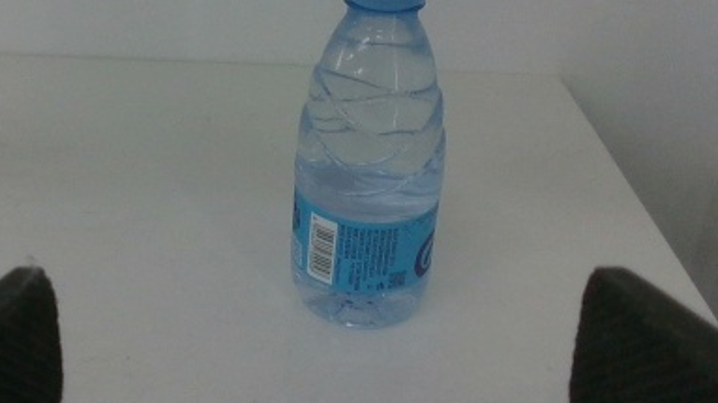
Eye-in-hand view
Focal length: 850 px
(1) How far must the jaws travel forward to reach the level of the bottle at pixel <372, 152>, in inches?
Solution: 8.7
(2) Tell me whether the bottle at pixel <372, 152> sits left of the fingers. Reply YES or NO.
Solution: NO
